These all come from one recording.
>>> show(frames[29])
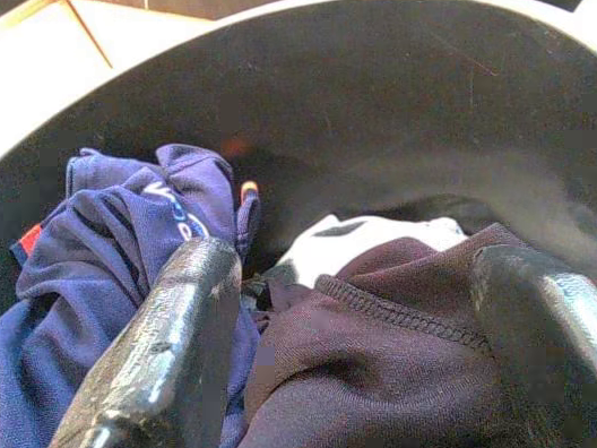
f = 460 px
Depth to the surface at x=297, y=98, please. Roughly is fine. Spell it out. twenty-six centimetres
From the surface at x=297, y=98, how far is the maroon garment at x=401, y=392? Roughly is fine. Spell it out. nineteen centimetres
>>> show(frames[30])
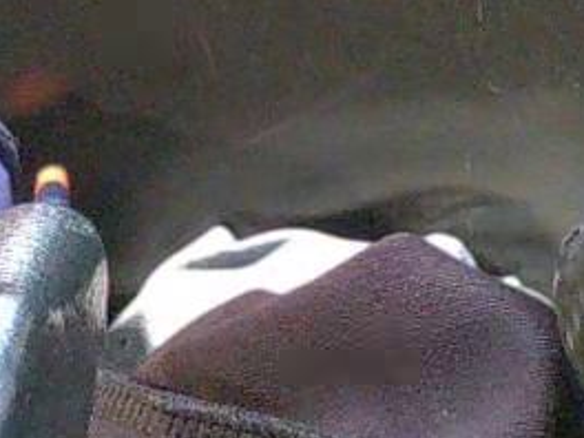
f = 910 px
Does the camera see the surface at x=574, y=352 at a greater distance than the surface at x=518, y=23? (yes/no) no
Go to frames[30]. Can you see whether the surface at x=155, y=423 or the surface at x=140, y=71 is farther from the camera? the surface at x=140, y=71
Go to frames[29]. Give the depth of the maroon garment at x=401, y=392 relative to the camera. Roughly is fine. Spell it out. ten centimetres
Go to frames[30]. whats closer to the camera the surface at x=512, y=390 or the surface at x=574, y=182 the surface at x=512, y=390
